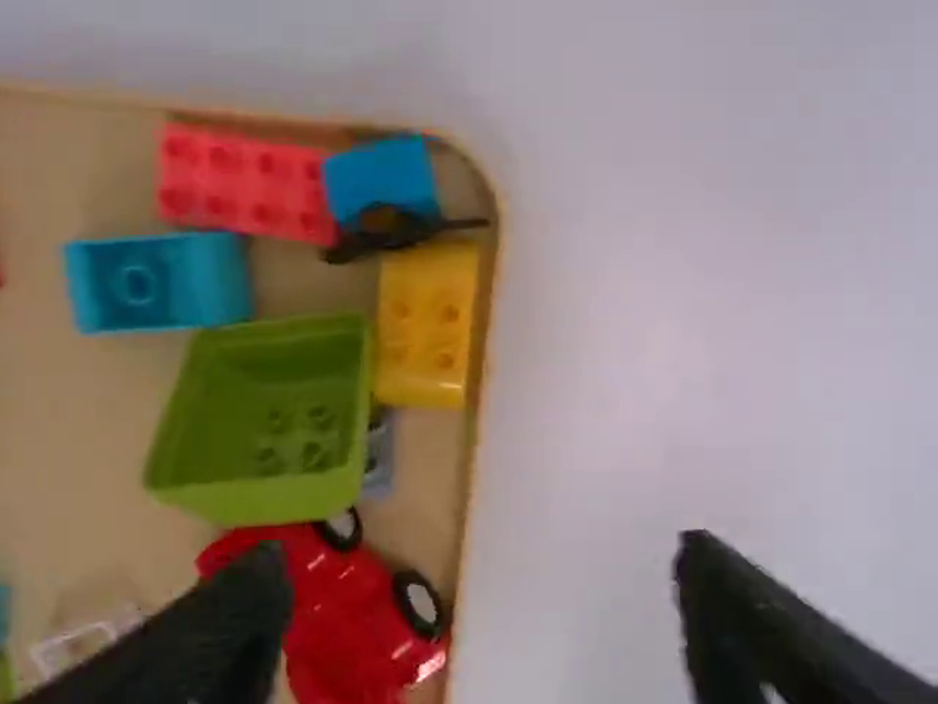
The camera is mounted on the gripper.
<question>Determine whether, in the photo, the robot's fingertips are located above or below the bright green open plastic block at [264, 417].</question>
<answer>Below</answer>
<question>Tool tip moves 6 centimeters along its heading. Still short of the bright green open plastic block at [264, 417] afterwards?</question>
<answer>Yes</answer>
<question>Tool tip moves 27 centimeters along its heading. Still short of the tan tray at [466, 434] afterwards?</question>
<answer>No</answer>
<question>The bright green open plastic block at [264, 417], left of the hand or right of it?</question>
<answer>left</answer>
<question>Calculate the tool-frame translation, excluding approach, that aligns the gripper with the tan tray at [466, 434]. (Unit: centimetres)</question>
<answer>0.6 left; 5.0 down</answer>
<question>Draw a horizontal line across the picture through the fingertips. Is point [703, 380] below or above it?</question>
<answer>Above</answer>
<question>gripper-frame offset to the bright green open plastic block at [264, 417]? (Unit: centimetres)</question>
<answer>7.3 left; 2.9 down; 9.2 forward</answer>
